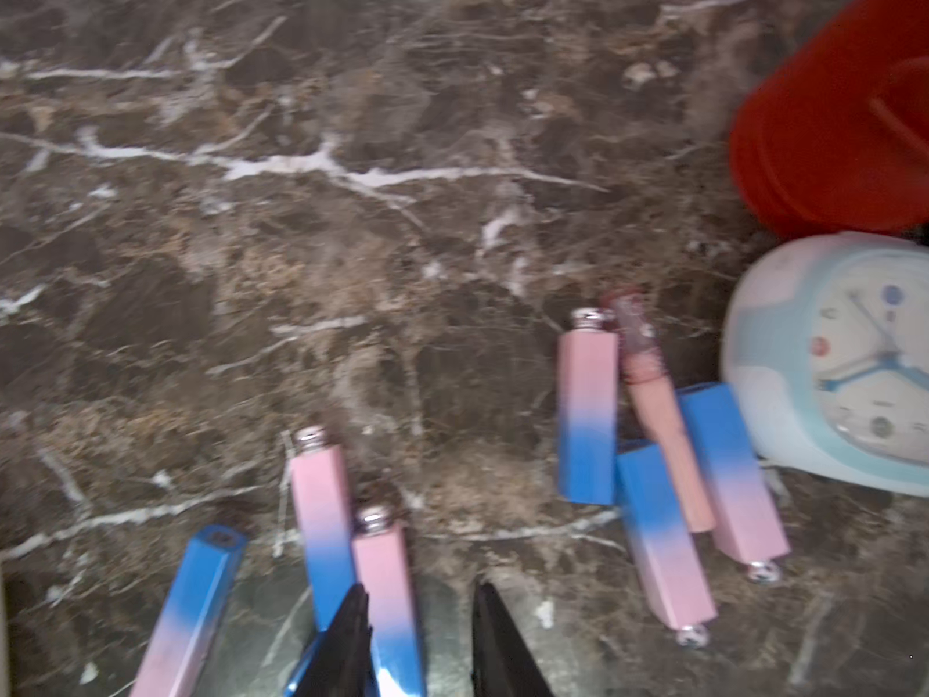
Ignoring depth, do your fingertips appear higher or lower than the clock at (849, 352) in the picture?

The fingertips are lower in the picture.

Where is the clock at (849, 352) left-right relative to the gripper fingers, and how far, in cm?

For the clock at (849, 352): 17.1 centimetres right.

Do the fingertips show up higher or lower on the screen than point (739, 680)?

The fingertips are higher in the shot.

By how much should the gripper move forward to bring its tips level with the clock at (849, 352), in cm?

7.8 centimetres more.

